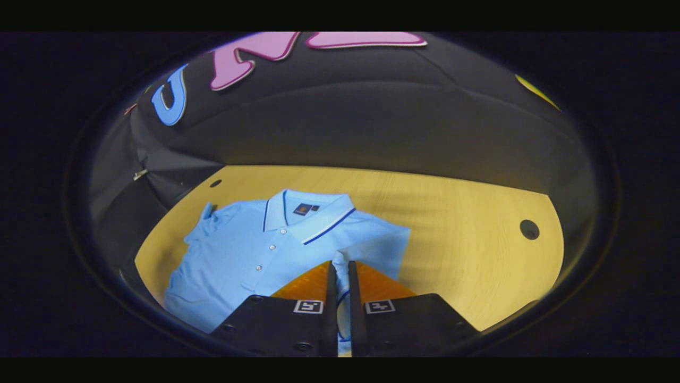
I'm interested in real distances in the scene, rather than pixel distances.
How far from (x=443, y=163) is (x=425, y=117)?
0.423 feet

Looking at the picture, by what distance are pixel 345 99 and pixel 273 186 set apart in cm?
30.5

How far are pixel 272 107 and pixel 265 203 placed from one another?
233mm

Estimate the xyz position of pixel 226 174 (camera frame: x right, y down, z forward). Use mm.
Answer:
(-451, -94, 551)

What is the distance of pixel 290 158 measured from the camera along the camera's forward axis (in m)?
0.451

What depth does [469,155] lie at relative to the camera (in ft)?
0.839

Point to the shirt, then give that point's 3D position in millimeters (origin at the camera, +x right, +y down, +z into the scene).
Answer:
(249,260), at (-153, 124, 236)

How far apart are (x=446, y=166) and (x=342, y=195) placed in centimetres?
23.5

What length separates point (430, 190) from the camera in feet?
1.035

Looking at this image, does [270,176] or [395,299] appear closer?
[395,299]

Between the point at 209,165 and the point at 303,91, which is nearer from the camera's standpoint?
the point at 303,91

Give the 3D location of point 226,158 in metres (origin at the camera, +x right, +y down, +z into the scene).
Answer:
(-0.429, -0.157, 0.517)

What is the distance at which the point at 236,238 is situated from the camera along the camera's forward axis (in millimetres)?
280

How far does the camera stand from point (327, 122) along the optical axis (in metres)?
0.294

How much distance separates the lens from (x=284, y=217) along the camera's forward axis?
0.305 m

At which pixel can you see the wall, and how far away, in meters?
(372, 127), 0.281 meters

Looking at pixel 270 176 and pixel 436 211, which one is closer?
pixel 436 211

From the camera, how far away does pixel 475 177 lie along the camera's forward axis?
0.979ft

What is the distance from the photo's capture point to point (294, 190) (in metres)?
0.397
